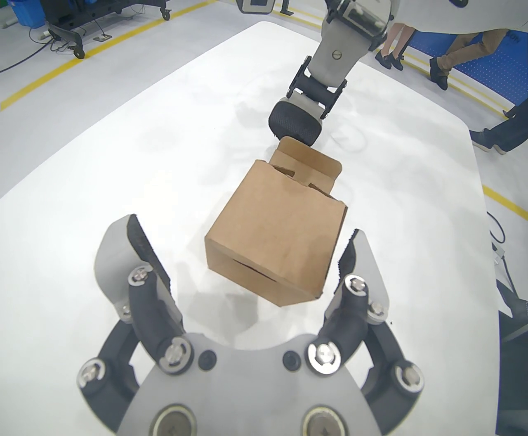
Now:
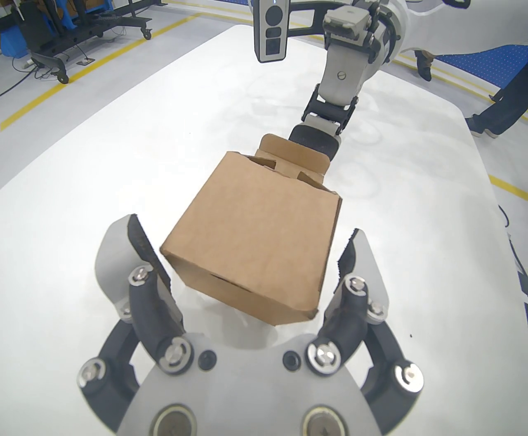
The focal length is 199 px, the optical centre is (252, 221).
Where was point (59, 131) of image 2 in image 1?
[73, 106]
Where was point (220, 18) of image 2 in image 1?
hidden
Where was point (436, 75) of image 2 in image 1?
[453, 85]
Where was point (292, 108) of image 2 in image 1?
hidden
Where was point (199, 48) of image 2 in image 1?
[224, 41]
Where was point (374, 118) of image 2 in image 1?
[382, 125]
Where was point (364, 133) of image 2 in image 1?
[371, 138]
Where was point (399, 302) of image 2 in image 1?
hidden
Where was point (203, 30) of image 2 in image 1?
[223, 15]
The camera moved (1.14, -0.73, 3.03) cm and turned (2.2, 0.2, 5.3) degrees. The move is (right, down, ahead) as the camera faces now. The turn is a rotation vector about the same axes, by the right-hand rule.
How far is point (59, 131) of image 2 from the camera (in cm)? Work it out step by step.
Same point in image 1: (73, 106)
Lens distortion: too large to triangulate
Depth by eye ≈ 109.6 cm
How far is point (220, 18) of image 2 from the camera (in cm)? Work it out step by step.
Same point in image 1: hidden, so can't triangulate
Depth by eye ≈ 229.7 cm
